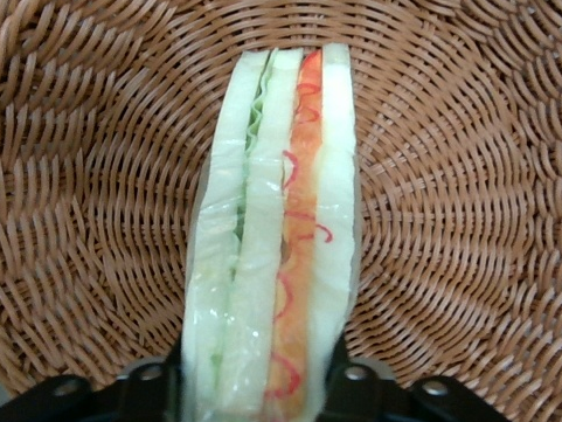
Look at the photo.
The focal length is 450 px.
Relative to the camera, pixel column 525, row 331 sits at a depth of 21.3 cm.
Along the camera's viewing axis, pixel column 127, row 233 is 22.5 cm out.
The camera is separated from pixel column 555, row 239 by 20.4 cm.
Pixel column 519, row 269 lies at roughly 21.7 cm from the camera.
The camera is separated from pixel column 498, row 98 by 20.1 cm.
